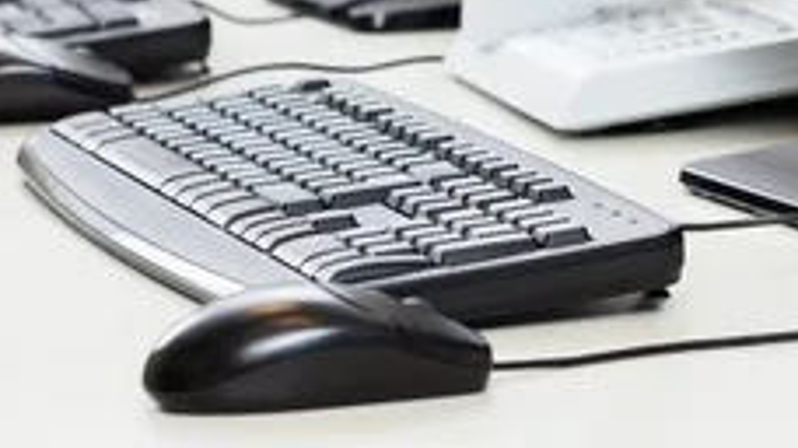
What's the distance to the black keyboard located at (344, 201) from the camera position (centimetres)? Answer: 196.4 centimetres
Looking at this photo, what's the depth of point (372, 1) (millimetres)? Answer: 2491 millimetres
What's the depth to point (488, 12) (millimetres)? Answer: 2301 millimetres
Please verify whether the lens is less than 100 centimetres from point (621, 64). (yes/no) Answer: No
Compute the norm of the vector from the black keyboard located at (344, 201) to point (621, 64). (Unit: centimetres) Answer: 26.9 centimetres
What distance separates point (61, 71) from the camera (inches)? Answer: 89.0 inches
